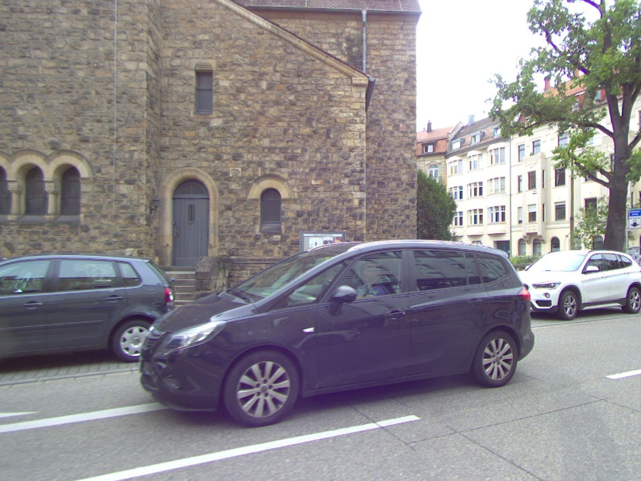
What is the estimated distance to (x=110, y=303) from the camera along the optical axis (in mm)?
5800

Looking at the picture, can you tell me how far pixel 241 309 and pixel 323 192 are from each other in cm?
1025

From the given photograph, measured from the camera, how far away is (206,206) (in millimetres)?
13856

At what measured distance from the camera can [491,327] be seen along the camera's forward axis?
497 cm

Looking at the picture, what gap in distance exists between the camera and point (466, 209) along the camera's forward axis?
56.7m

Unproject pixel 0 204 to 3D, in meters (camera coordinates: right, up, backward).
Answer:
(-9.51, 1.02, -13.18)

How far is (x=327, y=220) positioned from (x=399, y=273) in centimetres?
928

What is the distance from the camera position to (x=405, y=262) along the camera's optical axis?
4490 mm

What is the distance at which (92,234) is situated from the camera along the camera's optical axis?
1269 cm

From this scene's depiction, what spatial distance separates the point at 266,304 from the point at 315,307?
0.45 metres

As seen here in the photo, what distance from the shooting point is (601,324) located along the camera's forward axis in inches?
337

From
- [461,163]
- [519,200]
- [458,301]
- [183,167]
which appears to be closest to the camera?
[458,301]

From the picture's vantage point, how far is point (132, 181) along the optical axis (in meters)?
12.7

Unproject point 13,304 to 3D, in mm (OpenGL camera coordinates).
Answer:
(-3775, -765, -5415)

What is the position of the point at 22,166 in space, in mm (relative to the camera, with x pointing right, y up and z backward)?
(-8734, 2086, -13001)

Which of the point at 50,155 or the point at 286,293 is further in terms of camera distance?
the point at 50,155

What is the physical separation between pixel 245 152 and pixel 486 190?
46399mm

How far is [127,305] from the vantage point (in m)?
5.90

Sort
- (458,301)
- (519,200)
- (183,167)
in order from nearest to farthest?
(458,301)
(183,167)
(519,200)

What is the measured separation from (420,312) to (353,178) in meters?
9.80

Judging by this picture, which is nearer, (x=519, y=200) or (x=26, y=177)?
(x=26, y=177)

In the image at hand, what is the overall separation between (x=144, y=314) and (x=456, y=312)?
13.7 feet
